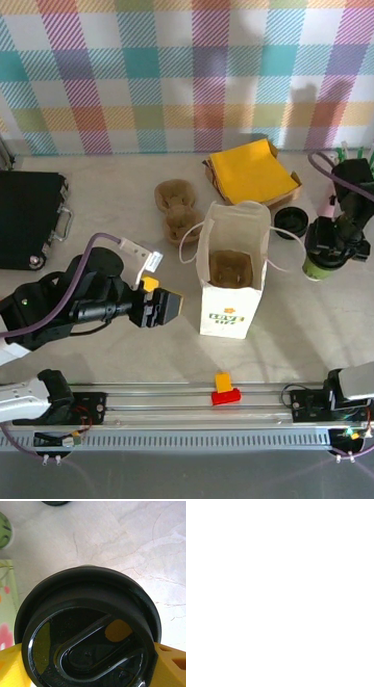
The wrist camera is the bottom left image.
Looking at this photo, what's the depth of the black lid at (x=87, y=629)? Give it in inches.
3 inches
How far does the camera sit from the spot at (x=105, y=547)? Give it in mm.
279 millimetres
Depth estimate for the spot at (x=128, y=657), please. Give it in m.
0.08 metres
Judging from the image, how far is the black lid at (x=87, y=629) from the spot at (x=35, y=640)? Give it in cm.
3 centimetres
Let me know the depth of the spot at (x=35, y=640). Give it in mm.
80 millimetres
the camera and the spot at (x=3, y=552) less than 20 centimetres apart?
no
